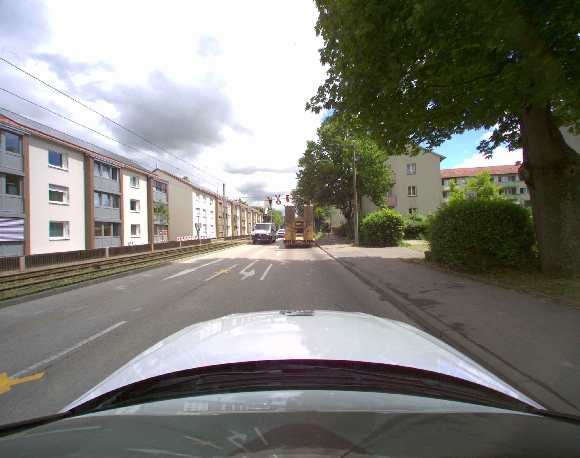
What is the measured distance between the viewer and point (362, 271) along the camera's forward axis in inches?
282

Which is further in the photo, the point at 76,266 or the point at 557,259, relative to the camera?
the point at 76,266

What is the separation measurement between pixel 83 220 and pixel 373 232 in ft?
76.0

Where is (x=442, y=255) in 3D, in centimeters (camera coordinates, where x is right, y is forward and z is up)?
(451, 660, -85)

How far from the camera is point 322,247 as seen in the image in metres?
16.7

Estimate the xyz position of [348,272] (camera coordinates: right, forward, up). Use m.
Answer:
(1.91, 7.63, -1.54)

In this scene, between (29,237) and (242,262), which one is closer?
(242,262)

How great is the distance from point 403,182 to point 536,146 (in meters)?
22.8

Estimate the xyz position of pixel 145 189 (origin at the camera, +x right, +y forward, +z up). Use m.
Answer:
(-16.97, 24.72, 4.28)

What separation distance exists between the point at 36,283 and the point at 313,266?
925cm

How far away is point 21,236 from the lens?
13.5m

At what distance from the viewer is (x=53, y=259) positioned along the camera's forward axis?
428 inches

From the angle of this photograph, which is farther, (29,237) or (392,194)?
(392,194)

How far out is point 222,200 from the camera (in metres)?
46.1

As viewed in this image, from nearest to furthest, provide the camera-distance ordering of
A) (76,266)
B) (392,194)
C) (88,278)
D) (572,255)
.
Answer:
(572,255) → (88,278) → (76,266) → (392,194)

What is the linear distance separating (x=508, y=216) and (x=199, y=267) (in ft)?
33.6

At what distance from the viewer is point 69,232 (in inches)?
660

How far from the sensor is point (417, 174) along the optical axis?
84.0 ft

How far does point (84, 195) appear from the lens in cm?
1793

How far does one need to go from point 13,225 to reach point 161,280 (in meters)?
14.6

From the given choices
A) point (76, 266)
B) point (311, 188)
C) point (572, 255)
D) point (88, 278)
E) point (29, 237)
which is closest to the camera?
point (572, 255)

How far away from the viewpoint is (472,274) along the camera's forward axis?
5.65 meters

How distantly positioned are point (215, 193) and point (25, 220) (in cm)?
3935
